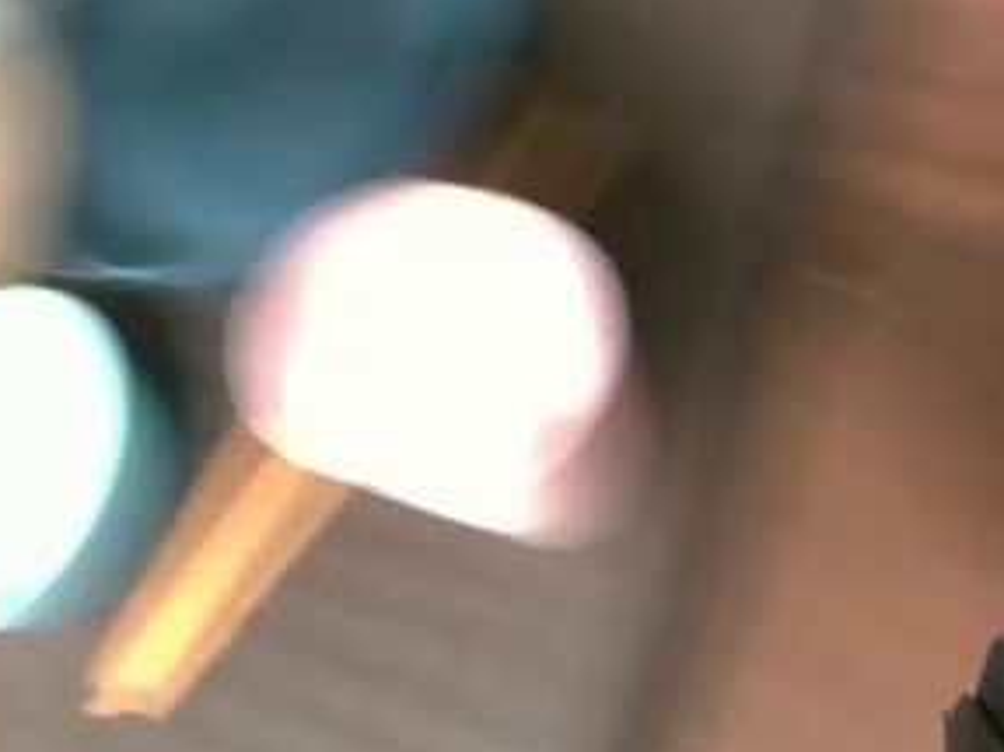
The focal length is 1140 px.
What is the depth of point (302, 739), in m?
0.33
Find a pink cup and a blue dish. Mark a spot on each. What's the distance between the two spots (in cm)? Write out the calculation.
Pink cup: at (425, 327), depth ≈ 26.9 cm
Blue dish: at (295, 5), depth ≈ 45.6 cm
Gap across the image ≈ 13.7 cm
Depth gap = 45.6 - 26.9 = 18.7 cm
Straight-line distance = sqrt(gap across the image^2 + depth gap^2) = sqrt(13.7^2 + 18.7^2) = 23.2 cm
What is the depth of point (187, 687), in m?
0.35
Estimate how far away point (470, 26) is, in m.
0.39
